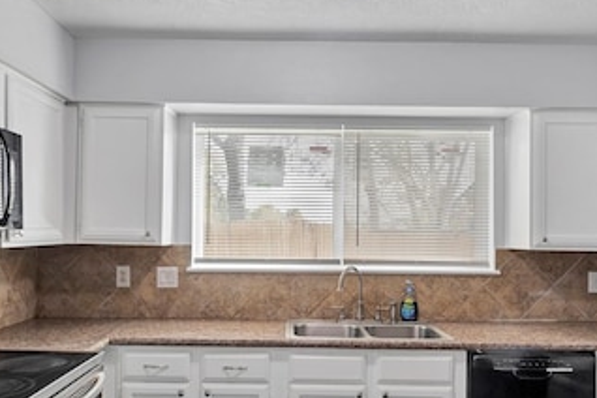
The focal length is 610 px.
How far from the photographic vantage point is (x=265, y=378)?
286cm

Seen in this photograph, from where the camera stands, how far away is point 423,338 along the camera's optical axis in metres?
3.15

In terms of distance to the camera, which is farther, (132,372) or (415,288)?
(415,288)

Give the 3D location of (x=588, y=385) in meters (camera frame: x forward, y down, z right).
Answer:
(2.85, 0.87, 1.34)

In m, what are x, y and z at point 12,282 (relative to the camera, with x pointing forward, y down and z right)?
(3.14, 0.44, -1.49)

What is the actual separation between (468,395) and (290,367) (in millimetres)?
838

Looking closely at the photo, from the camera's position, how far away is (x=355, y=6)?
2.75m

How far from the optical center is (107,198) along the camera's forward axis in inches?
126

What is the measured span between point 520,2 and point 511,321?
5.67 feet

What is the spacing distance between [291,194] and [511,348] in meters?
1.46

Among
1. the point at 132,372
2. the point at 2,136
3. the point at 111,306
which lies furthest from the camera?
the point at 111,306

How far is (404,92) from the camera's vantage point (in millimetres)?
3242

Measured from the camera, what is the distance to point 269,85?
3.22m

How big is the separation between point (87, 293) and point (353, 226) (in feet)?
5.17

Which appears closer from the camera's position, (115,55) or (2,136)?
(2,136)

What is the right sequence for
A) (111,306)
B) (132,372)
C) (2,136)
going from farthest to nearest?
(111,306), (132,372), (2,136)

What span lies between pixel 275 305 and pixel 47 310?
50.7 inches

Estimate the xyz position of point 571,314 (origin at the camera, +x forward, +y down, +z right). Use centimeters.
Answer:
(349, 65, 153)

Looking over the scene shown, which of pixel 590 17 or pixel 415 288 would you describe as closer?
pixel 590 17

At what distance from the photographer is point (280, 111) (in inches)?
134

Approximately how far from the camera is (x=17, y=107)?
2.62 meters

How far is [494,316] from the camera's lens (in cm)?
348

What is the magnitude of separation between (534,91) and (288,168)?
4.53 feet
